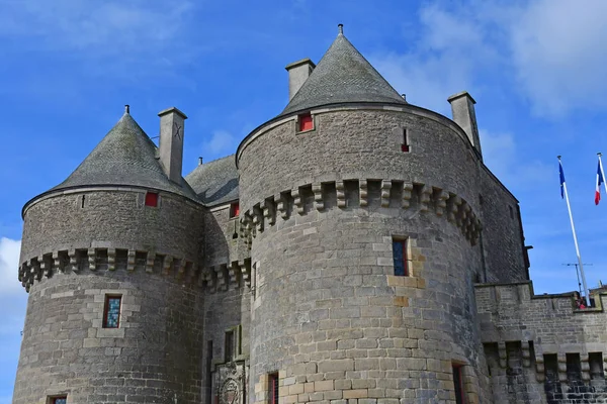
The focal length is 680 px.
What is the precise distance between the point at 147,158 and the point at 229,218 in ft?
11.3

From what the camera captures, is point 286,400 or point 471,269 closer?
point 286,400

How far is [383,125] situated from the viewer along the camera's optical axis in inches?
594

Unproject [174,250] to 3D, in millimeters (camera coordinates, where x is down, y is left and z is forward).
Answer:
(1364, 3585, 18812)

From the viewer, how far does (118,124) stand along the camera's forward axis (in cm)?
2191

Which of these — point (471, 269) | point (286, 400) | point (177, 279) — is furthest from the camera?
point (177, 279)

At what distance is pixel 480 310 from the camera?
52.3ft

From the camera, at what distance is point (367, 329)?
1332cm

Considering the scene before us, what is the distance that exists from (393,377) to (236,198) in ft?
27.4

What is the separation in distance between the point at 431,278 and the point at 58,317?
32.3 ft

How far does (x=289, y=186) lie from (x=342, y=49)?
5383 mm

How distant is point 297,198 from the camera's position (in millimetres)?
14758

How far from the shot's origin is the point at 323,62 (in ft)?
59.7

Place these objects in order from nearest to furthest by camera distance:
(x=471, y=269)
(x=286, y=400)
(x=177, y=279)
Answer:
(x=286, y=400) < (x=471, y=269) < (x=177, y=279)

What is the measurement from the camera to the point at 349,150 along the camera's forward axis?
48.3 feet

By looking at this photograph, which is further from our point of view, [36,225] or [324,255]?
[36,225]

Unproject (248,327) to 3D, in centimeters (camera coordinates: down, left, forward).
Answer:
(336, 147, 1805)

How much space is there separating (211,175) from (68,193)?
5.86 meters

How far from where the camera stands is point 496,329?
51.9 feet

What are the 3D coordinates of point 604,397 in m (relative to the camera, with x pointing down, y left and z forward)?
(4.33, -6.66, 14.97)

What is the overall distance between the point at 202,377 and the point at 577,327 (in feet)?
32.4

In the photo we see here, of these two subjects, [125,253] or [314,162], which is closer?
[314,162]

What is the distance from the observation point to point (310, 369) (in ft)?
43.7
